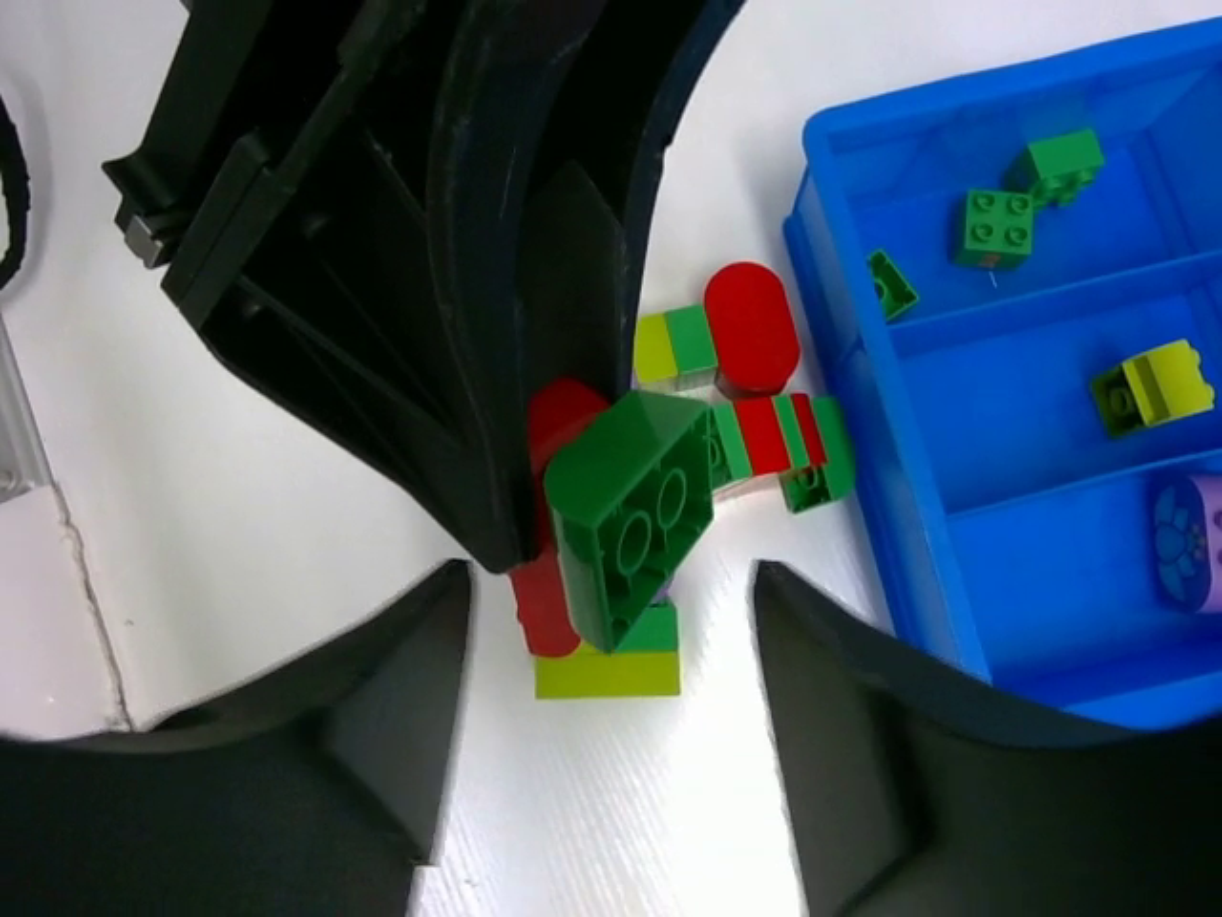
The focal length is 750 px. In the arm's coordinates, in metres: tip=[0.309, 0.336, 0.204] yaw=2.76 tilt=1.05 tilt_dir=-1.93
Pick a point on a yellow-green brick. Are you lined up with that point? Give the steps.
Yellow-green brick: at (655, 367)
Spot straight below the gripper: (610, 576)
Offset right in the picture ≈ 0.012 m
Offset up in the picture ≈ 0.105 m
Picture right, in the arm's axes = (cos(yaw), sin(yaw)) = (cos(2.76), sin(2.76)) = (-0.928, 0.372)
Picture up, in the arm's axes = (-sin(yaw), cos(yaw)) = (-0.372, -0.928)
Move = offset right · picture right + offset up · picture up = 0.012 · (-0.928, 0.372) + 0.105 · (-0.372, -0.928) = (-0.050, -0.093) m
Goal = tip + move = (0.309, 0.336) + (-0.050, -0.093) = (0.259, 0.243) m
Distance to move = √((-0.050)² + (-0.093)²) = 0.106 m
Lined up (within 0.02 m)? 0.106 ≥ 0.02, so no
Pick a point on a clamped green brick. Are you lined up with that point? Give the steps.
Clamped green brick: at (631, 488)
Spot straight below the gripper: (610, 576)
Offset right in the picture ≈ 0.005 m
Offset up in the picture ≈ 0.015 m
Picture right, in the arm's axes = (cos(yaw), sin(yaw)) = (cos(2.76), sin(2.76)) = (-0.928, 0.372)
Picture up, in the arm's axes = (-sin(yaw), cos(yaw)) = (-0.372, -0.928)
Move = offset right · picture right + offset up · picture up = 0.005 · (-0.928, 0.372) + 0.015 · (-0.372, -0.928) = (-0.010, -0.012) m
Goal = tip + move = (0.309, 0.336) + (-0.010, -0.012) = (0.299, 0.324) m
Distance to move = √((-0.010)² + (-0.012)²) = 0.016 m
Lined up (within 0.02 m)? 0.016 < 0.02, so yes
